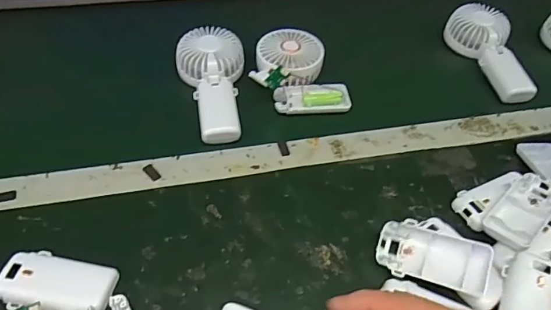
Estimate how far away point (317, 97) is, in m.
0.558
